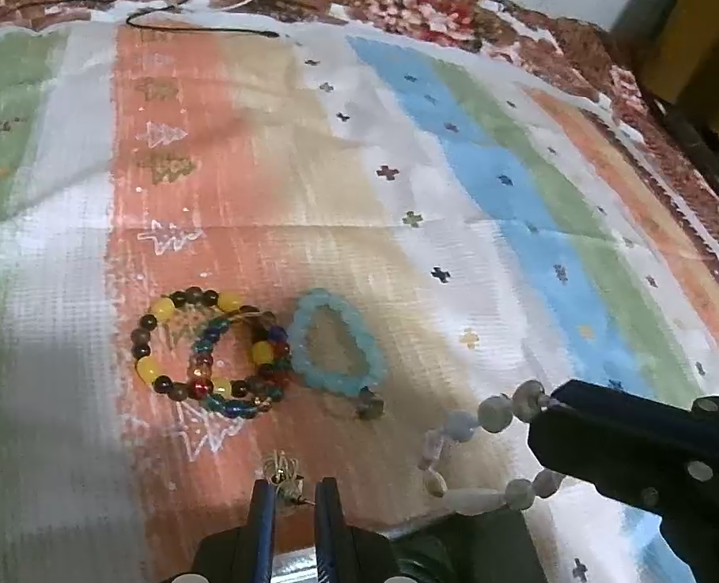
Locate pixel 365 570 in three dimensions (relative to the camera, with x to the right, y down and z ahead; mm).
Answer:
(2, 50, 77)

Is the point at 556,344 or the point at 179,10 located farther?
the point at 179,10

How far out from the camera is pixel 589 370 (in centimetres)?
36.3

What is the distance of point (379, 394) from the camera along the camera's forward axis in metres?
0.28

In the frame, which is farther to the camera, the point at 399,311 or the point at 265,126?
the point at 265,126

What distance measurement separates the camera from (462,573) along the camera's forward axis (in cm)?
20.4

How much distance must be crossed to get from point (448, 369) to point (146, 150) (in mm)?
282

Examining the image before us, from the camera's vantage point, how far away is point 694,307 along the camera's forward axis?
1.745ft

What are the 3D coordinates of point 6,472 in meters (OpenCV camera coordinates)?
(-0.165, 0.079, 0.172)

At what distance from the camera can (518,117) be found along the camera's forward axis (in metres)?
0.67

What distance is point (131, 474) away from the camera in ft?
0.65

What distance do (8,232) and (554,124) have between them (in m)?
0.76

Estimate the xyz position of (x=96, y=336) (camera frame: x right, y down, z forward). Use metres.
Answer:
(-0.144, 0.021, 0.239)

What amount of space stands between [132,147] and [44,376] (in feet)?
0.71

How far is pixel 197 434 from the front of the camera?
224mm

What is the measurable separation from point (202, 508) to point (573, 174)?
60.8 centimetres

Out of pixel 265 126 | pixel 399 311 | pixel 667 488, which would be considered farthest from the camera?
pixel 265 126

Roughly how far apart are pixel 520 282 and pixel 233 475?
0.28 metres

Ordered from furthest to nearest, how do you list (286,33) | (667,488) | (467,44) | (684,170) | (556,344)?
(684,170) > (467,44) > (286,33) > (556,344) > (667,488)

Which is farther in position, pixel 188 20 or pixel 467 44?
pixel 467 44

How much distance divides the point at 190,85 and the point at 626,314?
485mm

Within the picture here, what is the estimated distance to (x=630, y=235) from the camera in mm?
566

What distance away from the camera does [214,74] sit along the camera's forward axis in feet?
1.52
